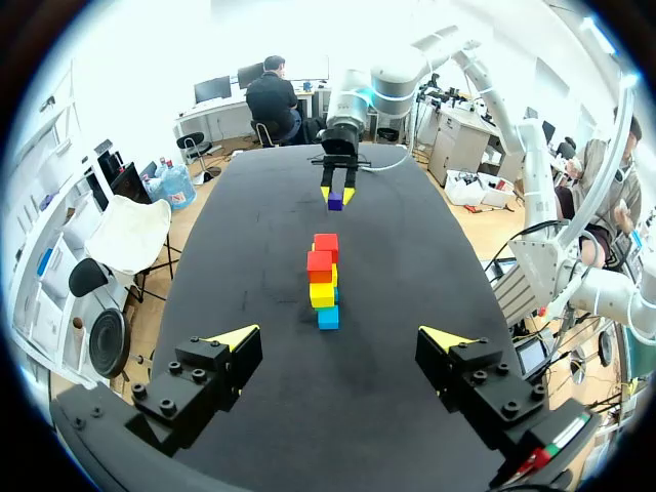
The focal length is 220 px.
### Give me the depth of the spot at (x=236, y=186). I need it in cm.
approx. 58.3cm

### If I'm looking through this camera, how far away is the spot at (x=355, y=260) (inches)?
approx. 16.5in

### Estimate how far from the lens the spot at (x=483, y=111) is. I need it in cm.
approx. 196.2cm

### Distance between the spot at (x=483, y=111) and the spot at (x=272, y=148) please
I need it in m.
approx. 2.940m

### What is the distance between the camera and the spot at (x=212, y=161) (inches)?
approx. 91.8in

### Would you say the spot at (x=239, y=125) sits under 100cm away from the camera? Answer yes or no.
no

